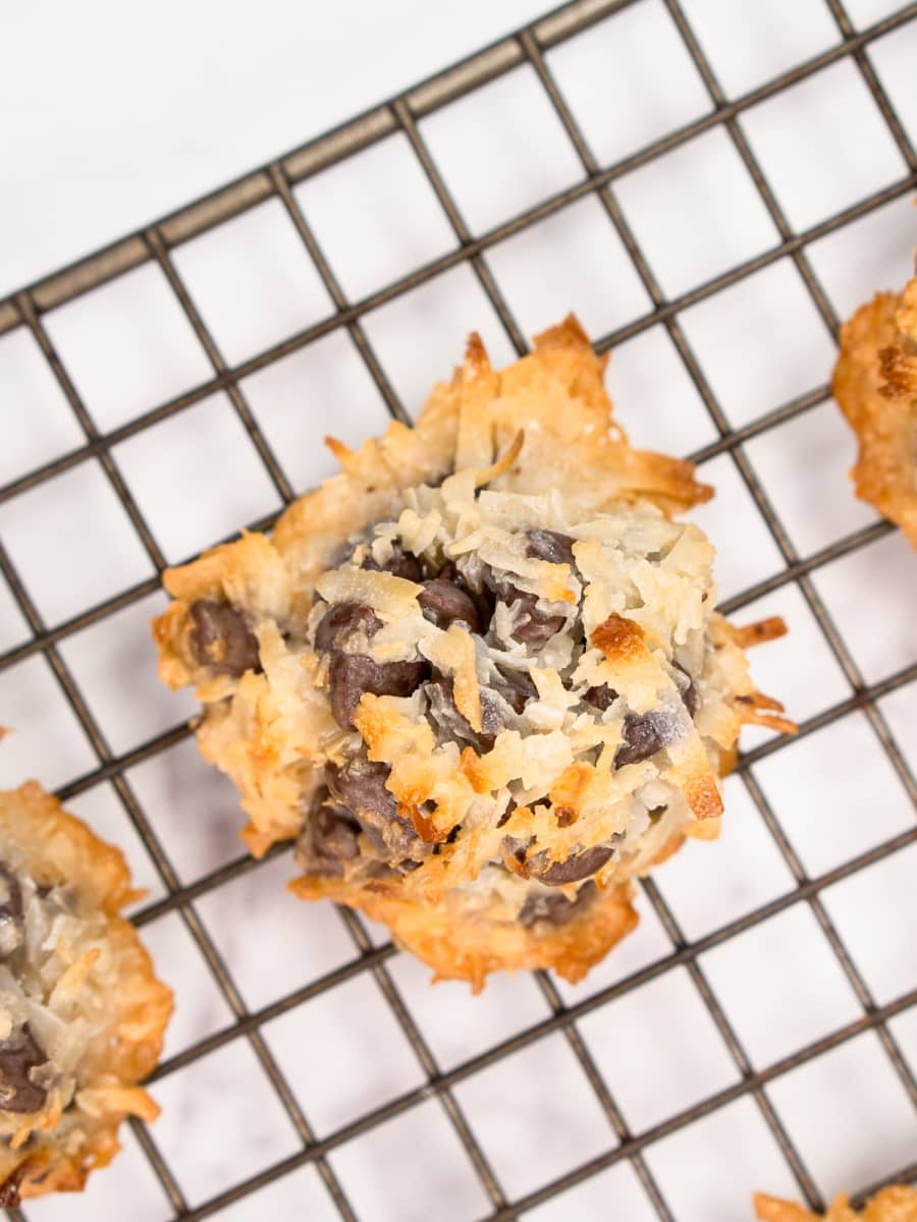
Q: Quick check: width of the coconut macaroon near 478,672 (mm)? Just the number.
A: 61
